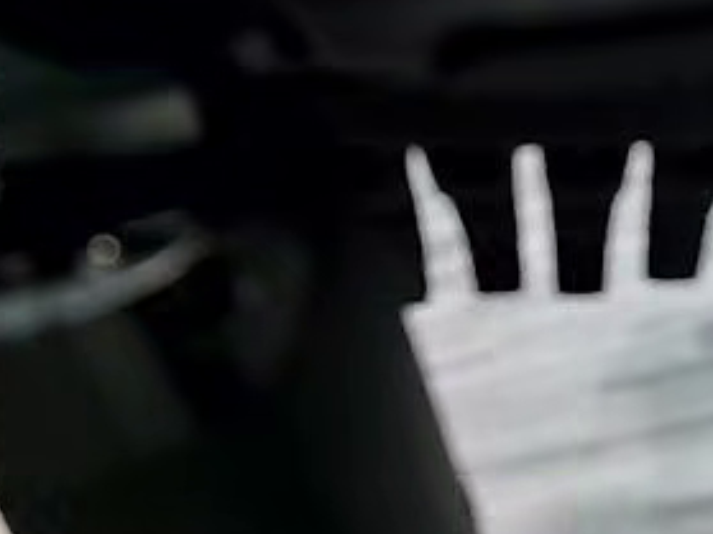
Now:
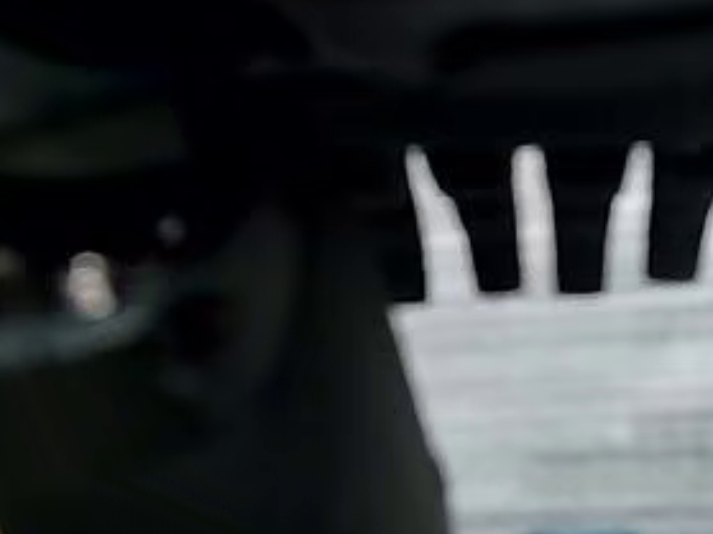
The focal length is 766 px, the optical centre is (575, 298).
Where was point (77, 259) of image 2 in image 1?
on the gripper
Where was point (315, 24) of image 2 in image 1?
on the gripper
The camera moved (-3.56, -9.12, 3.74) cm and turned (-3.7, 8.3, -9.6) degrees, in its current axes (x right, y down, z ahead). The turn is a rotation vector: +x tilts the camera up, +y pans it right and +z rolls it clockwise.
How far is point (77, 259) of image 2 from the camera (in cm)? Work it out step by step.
Match in image 1: it moves with the camera, so can't triangulate
Depth ≈ 5.9 cm
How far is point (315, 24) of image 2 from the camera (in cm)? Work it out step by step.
Match in image 1: it moves with the camera, so can't triangulate
Depth ≈ 5.0 cm
